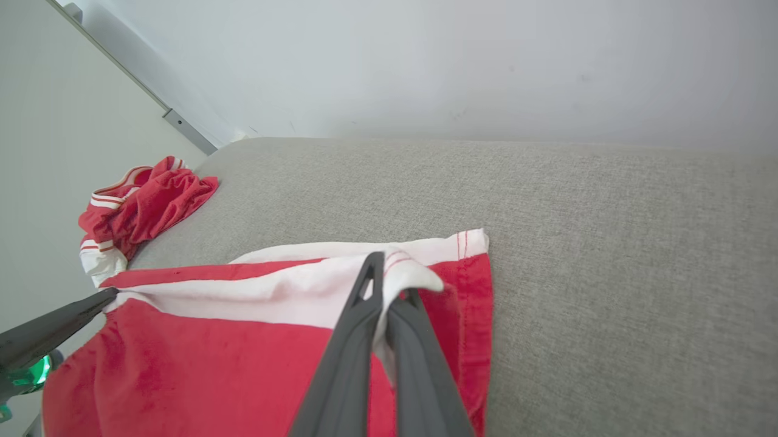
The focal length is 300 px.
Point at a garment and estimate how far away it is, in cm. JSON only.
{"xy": [160, 192], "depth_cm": 38.6}
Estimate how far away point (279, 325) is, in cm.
18.4
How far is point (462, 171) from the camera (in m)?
0.24
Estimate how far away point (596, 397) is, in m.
0.12
